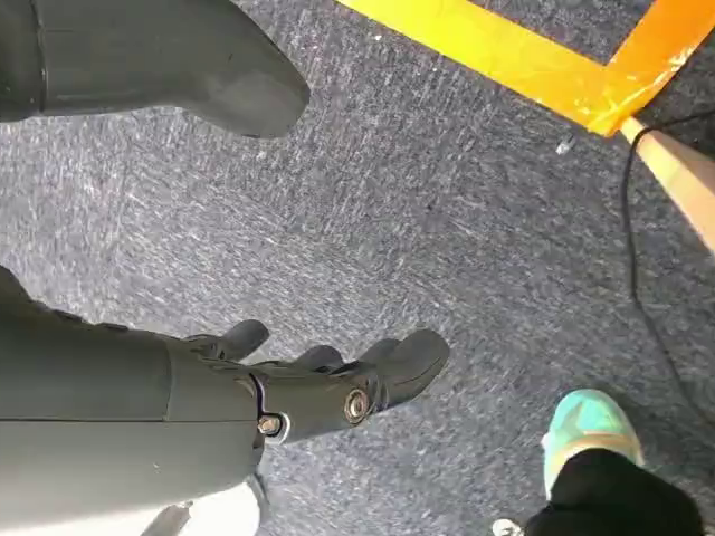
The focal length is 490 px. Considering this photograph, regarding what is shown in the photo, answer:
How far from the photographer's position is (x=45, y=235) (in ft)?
3.366

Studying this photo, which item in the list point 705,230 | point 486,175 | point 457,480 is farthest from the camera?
point 457,480

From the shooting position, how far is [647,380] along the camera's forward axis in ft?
2.319

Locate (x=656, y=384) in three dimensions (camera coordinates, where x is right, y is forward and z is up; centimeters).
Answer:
(41.3, 70.5, -16.3)

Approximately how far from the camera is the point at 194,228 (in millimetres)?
872

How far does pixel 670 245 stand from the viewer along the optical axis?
627 mm

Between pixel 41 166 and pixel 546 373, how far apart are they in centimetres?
102.7

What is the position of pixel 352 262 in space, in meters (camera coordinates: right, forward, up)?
(-0.010, 0.791, 0.008)

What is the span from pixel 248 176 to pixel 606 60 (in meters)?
0.516

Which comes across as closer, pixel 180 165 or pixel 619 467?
pixel 619 467

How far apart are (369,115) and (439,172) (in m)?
0.127

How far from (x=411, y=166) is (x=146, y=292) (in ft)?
2.060

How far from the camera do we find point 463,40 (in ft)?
1.991

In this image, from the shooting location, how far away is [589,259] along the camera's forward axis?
667mm

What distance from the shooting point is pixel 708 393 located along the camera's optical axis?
2.249 ft

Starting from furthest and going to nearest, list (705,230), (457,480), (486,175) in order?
(457,480) > (486,175) > (705,230)

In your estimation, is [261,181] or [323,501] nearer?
[261,181]

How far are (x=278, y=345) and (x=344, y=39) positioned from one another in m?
0.544

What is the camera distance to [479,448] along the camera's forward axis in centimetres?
85.5

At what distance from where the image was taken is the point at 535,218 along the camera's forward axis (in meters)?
0.667

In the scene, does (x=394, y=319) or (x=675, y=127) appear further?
(x=394, y=319)

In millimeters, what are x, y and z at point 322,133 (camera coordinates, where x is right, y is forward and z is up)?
(-54, 717, 200)

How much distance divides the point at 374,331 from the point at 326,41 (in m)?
0.456
